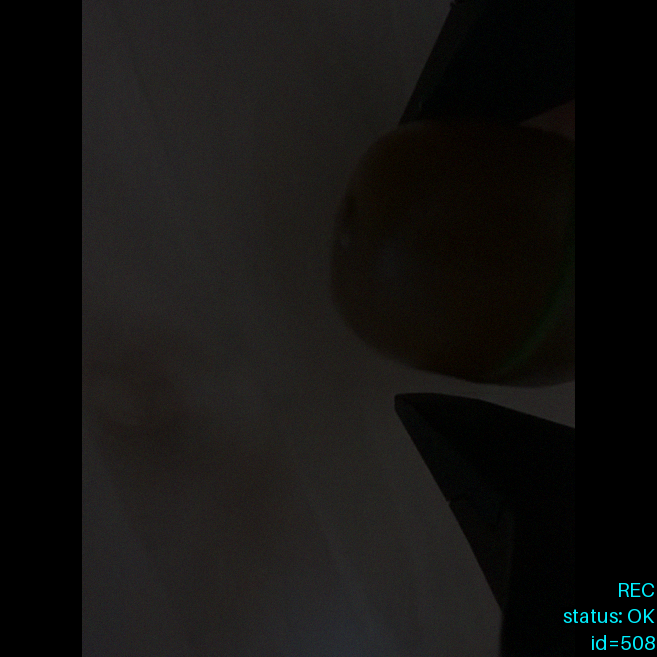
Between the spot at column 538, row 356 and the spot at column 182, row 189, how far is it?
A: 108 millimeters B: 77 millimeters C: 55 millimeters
B
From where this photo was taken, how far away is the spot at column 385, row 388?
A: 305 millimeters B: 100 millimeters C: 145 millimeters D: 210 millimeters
B
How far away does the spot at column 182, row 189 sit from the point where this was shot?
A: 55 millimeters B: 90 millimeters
B
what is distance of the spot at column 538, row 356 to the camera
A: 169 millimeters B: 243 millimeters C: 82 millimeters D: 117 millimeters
C
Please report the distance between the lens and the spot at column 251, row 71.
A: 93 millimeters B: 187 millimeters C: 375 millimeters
A
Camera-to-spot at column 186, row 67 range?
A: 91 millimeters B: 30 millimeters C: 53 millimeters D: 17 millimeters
A
